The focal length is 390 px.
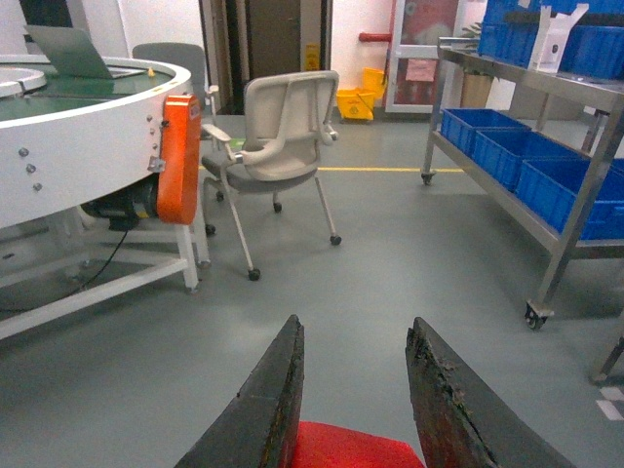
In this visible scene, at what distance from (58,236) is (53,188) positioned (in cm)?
79.4

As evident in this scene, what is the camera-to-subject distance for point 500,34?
1.995m

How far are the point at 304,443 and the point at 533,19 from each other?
6.841 feet

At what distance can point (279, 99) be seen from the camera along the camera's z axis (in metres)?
1.460

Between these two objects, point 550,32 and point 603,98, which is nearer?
point 603,98

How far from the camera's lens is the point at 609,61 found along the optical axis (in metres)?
1.463

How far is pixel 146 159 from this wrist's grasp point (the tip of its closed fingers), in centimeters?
130.9

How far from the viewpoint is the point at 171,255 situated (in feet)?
5.440

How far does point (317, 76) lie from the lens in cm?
149.1

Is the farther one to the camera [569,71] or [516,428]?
[569,71]

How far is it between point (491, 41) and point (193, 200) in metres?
1.824

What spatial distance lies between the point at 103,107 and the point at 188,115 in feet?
0.923

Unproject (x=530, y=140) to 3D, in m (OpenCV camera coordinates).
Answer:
(1.155, -0.558, 2.085)

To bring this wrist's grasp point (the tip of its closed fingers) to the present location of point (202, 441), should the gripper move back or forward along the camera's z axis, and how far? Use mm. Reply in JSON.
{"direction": "back", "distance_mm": 40}

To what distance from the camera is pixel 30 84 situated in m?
1.449

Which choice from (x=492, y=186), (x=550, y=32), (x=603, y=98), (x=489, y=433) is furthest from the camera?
(x=492, y=186)

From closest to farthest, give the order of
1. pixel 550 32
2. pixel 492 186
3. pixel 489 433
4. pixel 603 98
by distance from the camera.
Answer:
pixel 489 433, pixel 603 98, pixel 550 32, pixel 492 186

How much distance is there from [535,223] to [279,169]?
1052 millimetres

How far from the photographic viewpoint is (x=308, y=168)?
175.9cm

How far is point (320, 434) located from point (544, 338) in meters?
1.702

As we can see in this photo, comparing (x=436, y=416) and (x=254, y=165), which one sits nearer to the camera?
(x=436, y=416)

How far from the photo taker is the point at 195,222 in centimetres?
176.7

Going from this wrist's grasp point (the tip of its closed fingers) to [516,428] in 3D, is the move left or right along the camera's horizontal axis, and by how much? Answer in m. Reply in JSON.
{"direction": "right", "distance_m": 0.024}

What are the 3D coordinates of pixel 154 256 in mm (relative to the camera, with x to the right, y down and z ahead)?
(-681, 52, 1652)

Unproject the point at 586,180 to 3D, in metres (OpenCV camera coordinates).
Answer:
(0.867, -0.205, 1.243)

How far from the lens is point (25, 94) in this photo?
1423mm

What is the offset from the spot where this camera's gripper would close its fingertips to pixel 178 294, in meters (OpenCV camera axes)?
(-0.603, 0.196, 1.598)
